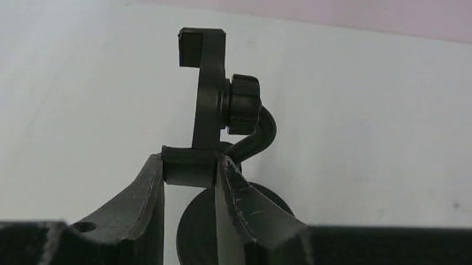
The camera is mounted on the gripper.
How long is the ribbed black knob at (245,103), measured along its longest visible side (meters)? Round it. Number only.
0.03
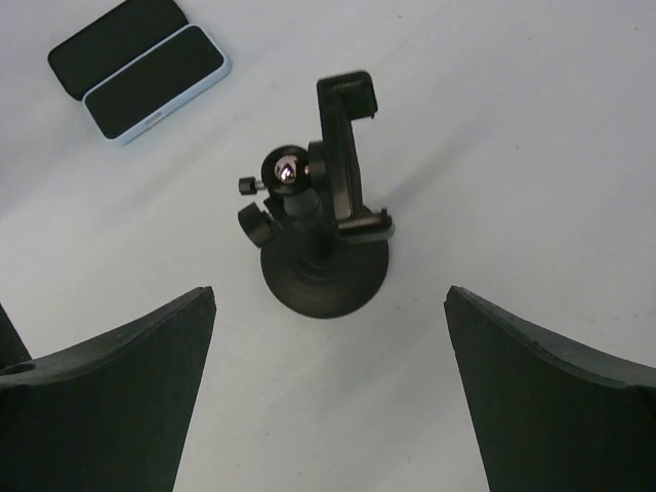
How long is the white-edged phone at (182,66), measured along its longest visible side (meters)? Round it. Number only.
0.15
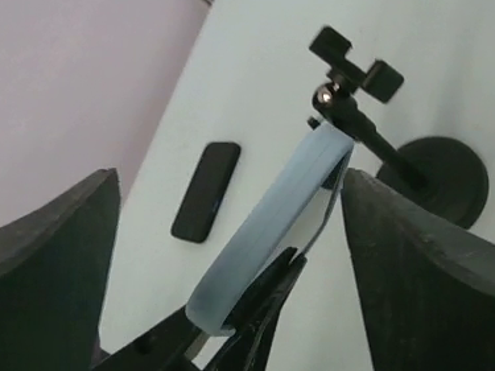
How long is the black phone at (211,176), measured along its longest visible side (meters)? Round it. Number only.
0.15
